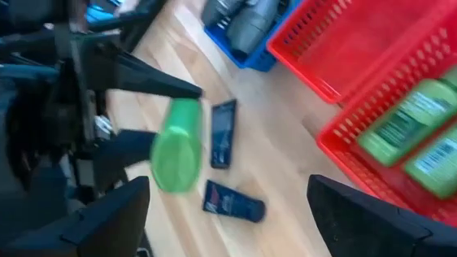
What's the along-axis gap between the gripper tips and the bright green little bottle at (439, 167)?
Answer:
Roughly 3.6 in.
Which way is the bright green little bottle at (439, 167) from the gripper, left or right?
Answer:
Right.
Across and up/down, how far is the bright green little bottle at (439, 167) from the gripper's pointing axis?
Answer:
6.7 in right and 1.3 in down.
